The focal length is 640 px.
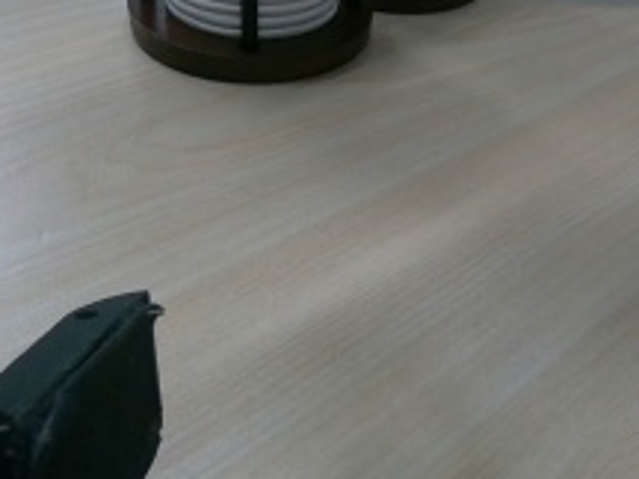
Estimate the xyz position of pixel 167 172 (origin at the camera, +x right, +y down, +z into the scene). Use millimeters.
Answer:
(-51, -22, 221)

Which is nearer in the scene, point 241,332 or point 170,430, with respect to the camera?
point 170,430

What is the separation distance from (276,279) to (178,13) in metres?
0.141

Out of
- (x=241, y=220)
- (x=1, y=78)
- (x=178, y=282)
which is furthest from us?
(x=1, y=78)

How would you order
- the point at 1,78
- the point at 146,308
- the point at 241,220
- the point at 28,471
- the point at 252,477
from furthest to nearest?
the point at 1,78 > the point at 241,220 > the point at 252,477 > the point at 146,308 > the point at 28,471

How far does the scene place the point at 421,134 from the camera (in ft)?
0.812

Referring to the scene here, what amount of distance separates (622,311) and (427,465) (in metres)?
0.082

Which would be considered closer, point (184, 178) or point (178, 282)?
point (178, 282)

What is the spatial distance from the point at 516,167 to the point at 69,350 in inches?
7.53

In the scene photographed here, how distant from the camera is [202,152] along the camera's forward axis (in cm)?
23.0

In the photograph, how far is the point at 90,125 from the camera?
23.8cm

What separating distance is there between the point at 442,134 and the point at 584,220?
64 mm

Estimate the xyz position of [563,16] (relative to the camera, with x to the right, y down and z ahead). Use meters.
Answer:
(0.128, -0.117, 0.336)

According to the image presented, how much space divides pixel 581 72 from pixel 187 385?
0.233 metres

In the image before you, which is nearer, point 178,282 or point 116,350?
point 116,350

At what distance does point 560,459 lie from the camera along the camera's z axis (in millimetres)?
148

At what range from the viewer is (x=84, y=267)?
0.611ft

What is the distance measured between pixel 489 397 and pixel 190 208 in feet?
0.357

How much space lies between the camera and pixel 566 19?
332mm

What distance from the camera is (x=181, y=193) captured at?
0.213 m

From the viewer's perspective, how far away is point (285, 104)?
256 mm

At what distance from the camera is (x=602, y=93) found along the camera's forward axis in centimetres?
27.9

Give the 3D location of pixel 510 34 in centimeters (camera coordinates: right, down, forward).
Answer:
(9.4, -10.1, 31.7)
